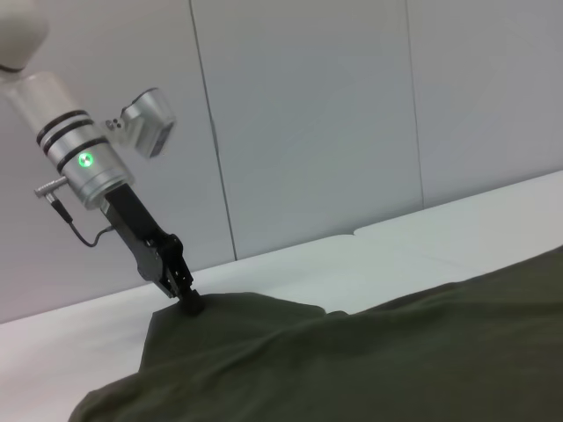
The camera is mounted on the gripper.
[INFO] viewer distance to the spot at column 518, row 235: 31.6 inches
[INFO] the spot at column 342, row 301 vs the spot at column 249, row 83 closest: The spot at column 342, row 301
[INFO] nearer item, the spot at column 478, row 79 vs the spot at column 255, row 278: The spot at column 255, row 278
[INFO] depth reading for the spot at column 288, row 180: 37.1 inches
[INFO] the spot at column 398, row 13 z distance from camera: 38.5 inches
